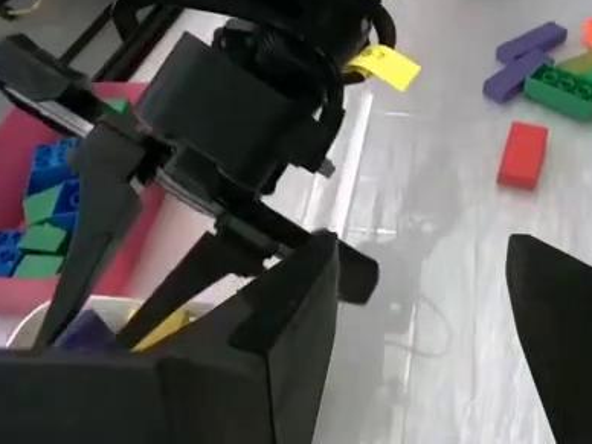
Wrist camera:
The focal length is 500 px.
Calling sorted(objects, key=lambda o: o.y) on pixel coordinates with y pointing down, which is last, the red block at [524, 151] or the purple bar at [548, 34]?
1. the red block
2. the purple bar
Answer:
1
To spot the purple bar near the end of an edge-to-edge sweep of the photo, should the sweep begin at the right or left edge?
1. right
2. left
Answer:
2
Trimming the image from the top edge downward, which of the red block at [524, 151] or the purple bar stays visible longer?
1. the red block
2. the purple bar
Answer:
1
